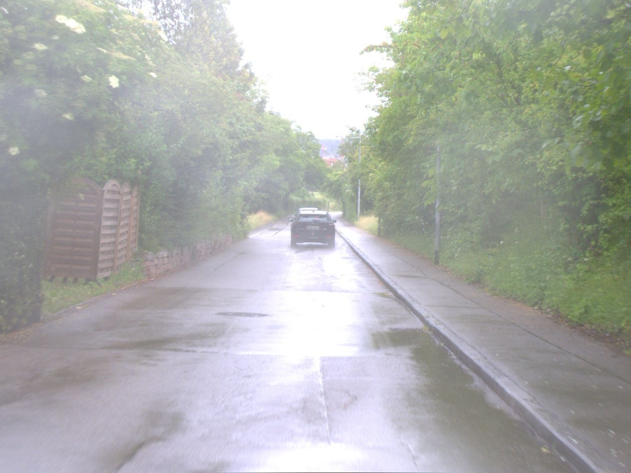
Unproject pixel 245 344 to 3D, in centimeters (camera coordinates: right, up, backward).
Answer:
(-78, -120, -1518)

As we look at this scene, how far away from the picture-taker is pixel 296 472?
26.1 feet

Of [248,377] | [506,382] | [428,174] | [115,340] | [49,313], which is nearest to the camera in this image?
[506,382]

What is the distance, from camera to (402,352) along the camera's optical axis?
49.2 feet

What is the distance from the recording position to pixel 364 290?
26006 millimetres

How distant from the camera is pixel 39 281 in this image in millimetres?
16532

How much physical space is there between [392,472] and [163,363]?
5.56 meters

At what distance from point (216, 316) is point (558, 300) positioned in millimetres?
4757

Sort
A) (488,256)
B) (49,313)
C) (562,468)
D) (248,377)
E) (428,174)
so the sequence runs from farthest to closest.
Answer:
1. (428,174)
2. (488,256)
3. (49,313)
4. (248,377)
5. (562,468)

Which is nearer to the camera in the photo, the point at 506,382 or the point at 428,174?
the point at 506,382

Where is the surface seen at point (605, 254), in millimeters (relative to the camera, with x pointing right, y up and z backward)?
(4097, -260, -19080)

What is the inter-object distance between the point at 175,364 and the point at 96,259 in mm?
11276

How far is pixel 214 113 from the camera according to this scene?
30655 millimetres

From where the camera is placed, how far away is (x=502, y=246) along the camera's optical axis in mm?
27494

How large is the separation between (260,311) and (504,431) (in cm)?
994

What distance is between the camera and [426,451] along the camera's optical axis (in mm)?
8669

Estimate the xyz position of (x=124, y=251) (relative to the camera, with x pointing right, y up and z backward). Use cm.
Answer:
(-365, -29, -2581)

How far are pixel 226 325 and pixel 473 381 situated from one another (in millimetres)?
5318

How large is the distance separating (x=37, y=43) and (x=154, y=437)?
7453 mm

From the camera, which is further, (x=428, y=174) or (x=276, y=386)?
(x=428, y=174)

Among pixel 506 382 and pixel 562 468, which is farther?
pixel 506 382

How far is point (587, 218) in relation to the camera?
63.4 ft

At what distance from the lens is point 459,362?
14.2 meters
